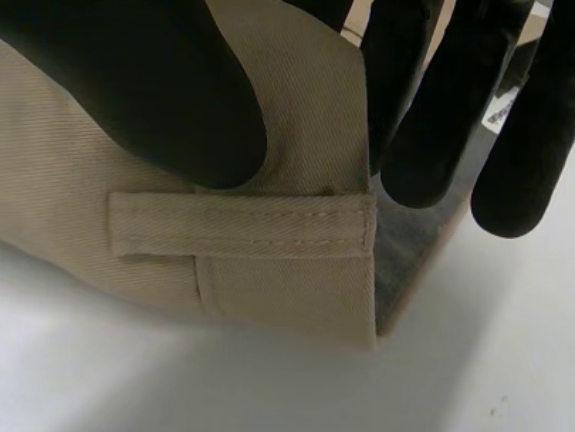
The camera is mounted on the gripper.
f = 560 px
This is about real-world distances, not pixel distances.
Report the point-to-point distance between the spot at [2, 400] and the spot at [169, 385]. 3.6 cm
Let me know the depth of the spot at [50, 104]. 13.0 cm
Please tell me the depth of the spot at [2, 400] as seen from the camera. 12.7 cm
Let me know the depth of the spot at [378, 351]. 16.2 cm
